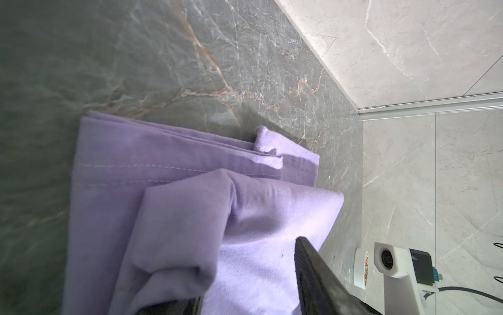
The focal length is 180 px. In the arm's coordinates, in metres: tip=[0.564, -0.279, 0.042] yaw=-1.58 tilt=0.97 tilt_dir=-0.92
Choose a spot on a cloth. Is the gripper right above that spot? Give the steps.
Cloth: pixel (198, 234)
Spot straight below the gripper: (227, 243)
Error right in the image: about -0.030 m
Error up in the image: about 0.017 m
Image right, in the arm's axes = (cos(yaw), sin(yaw)) = (cos(-1.58), sin(-1.58)) = (-0.009, -1.000)
Image up, in the arm's axes = (-sin(yaw), cos(yaw)) = (1.000, -0.009)
Move = error right * image right + error up * image up = -0.030 * (-0.009, -1.000) + 0.017 * (1.000, -0.009) = (0.017, 0.030) m
New position = tip + move = (0.564, -0.279) + (0.017, 0.030) = (0.581, -0.249) m
Distance to move = sqrt(0.017^2 + 0.030^2) = 0.034 m
Lined up (within 0.02 m)? 0.034 >= 0.02, so no
